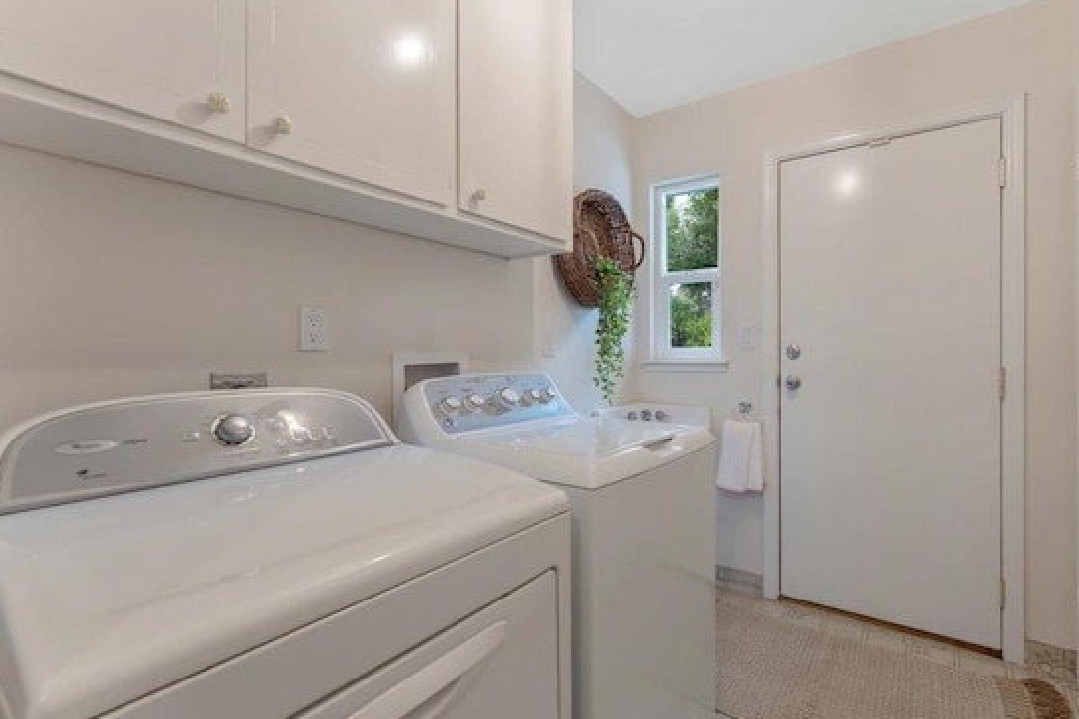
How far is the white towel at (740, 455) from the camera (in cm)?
239.1
